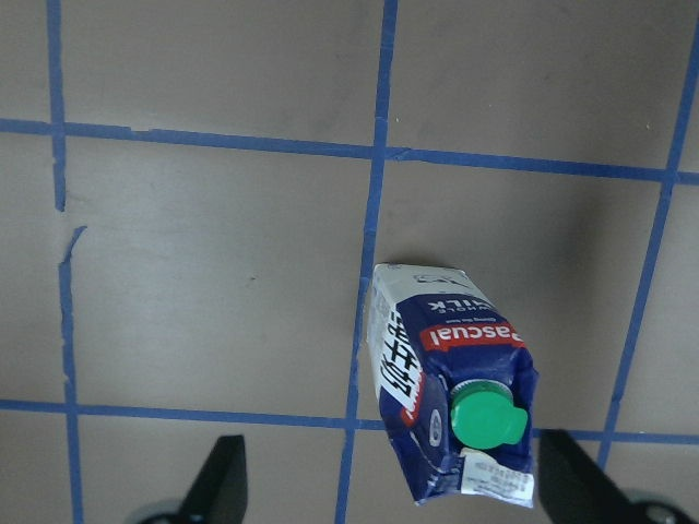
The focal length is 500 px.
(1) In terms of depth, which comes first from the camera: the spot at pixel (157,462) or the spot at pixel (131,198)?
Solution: spot at pixel (131,198)
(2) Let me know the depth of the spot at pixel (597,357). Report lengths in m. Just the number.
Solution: 0.448
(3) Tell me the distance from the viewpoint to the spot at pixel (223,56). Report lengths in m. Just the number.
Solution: 0.374
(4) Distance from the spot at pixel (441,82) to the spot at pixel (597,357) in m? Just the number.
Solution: 0.275
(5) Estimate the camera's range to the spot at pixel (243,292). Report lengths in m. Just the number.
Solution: 0.421
